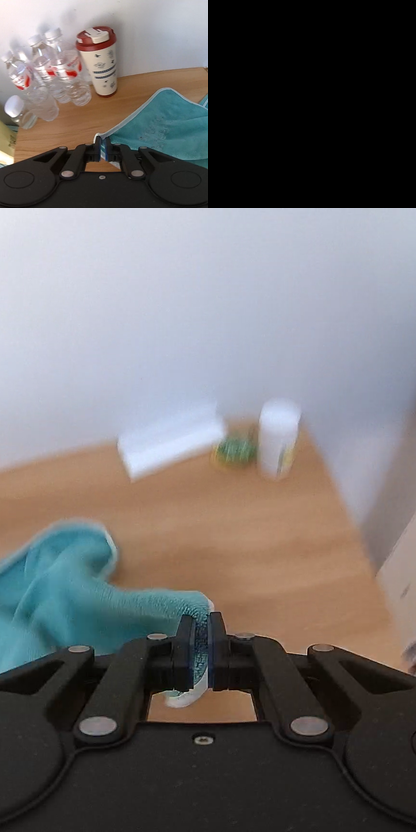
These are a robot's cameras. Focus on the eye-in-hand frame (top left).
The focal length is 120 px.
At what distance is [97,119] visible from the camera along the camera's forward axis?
31.6 centimetres

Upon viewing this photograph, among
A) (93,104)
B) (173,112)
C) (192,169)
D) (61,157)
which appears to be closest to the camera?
(192,169)

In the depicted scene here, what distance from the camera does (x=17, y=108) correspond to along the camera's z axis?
0.265 metres

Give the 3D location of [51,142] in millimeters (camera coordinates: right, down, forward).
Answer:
(-145, 105, 298)

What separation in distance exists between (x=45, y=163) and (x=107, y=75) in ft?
0.800

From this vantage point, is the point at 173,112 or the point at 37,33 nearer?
the point at 37,33

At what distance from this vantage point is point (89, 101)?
13.90 inches

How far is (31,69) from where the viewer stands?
27.7 centimetres

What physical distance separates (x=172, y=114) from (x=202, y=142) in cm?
11.4

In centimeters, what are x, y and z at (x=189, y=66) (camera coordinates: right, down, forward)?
(33.7, -15.1, 36.8)

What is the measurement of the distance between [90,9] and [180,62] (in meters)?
0.353

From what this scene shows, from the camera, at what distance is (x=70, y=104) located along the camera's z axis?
35.7 centimetres

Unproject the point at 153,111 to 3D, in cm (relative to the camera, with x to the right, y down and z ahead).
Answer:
(12.6, 1.9, 28.6)

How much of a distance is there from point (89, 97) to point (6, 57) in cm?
25.7

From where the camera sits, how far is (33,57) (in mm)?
220

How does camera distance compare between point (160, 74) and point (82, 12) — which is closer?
point (82, 12)

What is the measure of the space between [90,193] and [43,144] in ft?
1.025

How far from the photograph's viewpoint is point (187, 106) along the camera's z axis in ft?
0.897

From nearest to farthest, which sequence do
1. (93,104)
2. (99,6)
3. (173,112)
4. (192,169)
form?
(192,169) < (99,6) < (173,112) < (93,104)

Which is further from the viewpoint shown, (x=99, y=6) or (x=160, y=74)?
(x=160, y=74)

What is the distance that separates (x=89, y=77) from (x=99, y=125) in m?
0.124

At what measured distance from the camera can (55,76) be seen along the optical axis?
0.846ft

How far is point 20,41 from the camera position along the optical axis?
222mm
